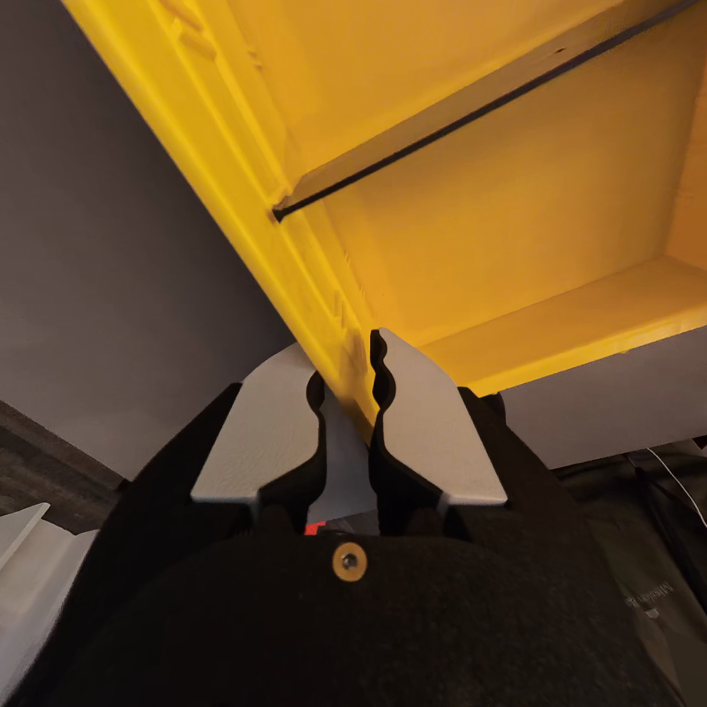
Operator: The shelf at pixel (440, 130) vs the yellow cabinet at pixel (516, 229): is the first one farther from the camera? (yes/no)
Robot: No
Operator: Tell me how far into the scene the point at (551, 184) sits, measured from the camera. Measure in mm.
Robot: 159 mm
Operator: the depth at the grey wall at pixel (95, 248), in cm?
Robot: 16.9 cm
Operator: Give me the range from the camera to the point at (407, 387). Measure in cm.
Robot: 9.3 cm
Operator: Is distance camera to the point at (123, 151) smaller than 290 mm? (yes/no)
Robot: Yes
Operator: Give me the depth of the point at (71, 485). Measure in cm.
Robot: 154.4 cm
